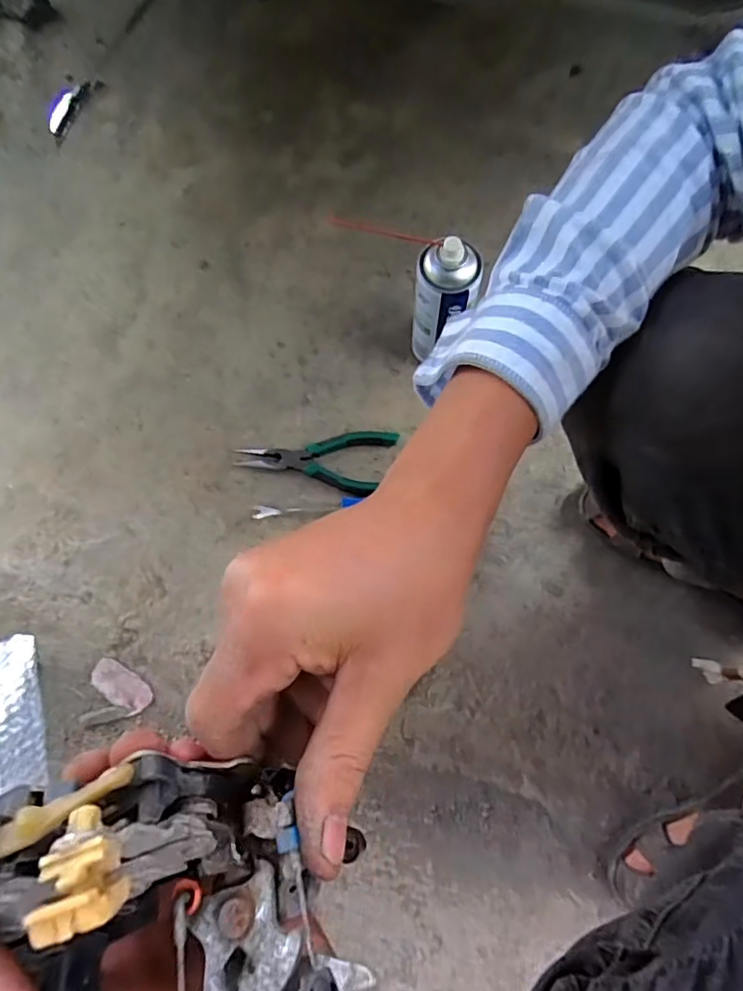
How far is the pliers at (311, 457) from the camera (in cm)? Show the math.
Edges: (236, 462), (399, 435)
True size parallel to the image plane ≈ 19.6 cm
Size in pixels = √((399 - 236)² + (462 - 435)²) = 165 px
Focal length ≈ 560 px
Depth = focal length × true size / size in pixels = 560 × 19.6 / 165 = 66.5 cm
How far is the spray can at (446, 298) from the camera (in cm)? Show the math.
Edges: (433, 241), (424, 360)
True size parallel to the image plane ≈ 13.0 cm
Size in pixels = √((433 - 424)² + (360 - 241)²) = 119 px
Depth = focal length × true size / size in pixels = 560 × 13.0 / 119 = 61.2 cm
